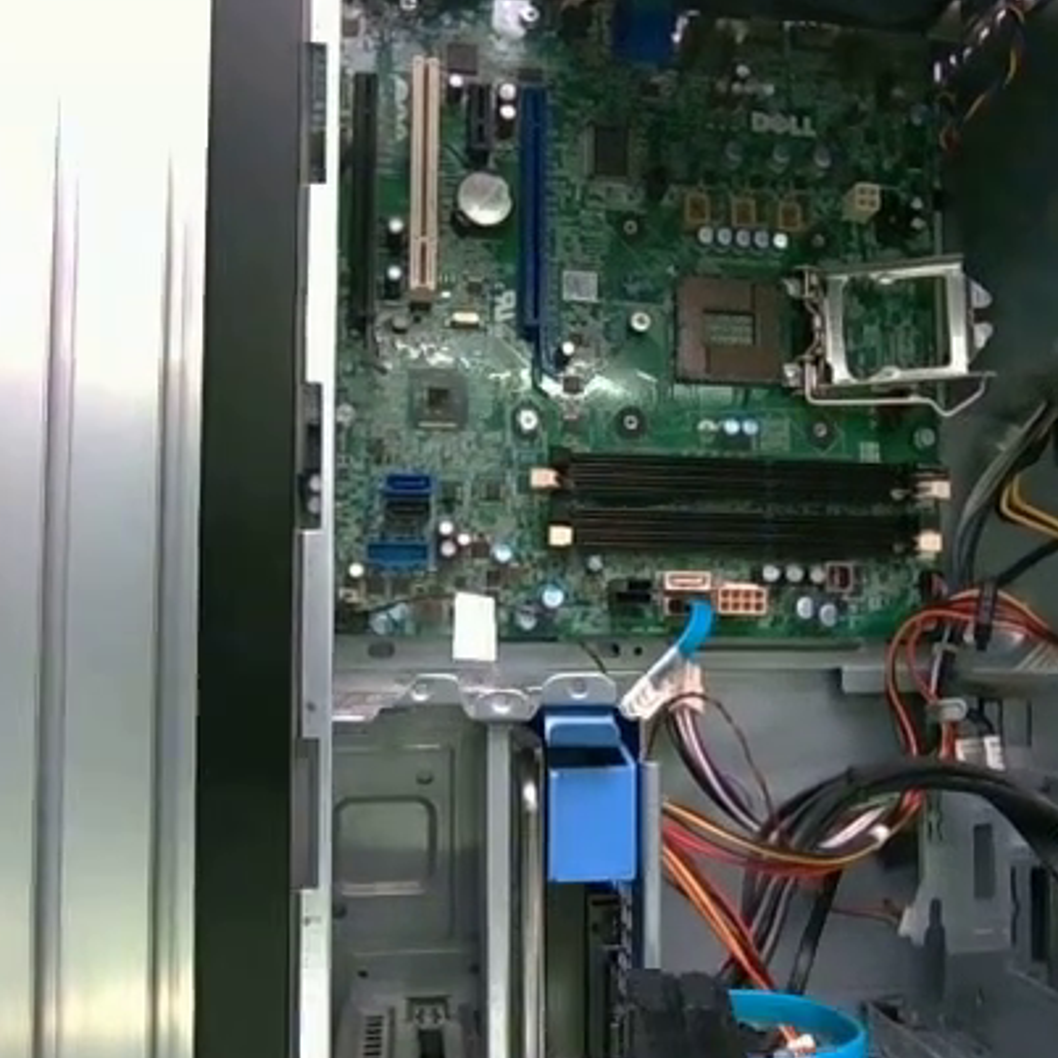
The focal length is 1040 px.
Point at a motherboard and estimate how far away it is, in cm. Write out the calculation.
Position in the image: (604, 206)
Endpoints: (635, 636), (649, 17)
Size in pixels = √((649 − 635)² + (636 − 17)²) = 619 px
True size ≈ 23.3 cm
Depth = focal length × true size / size in pixels = 1040 × 23.3 / 619 = 39.1 cm
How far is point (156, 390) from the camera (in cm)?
38.2
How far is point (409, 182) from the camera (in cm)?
37.8
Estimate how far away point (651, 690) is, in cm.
34.1
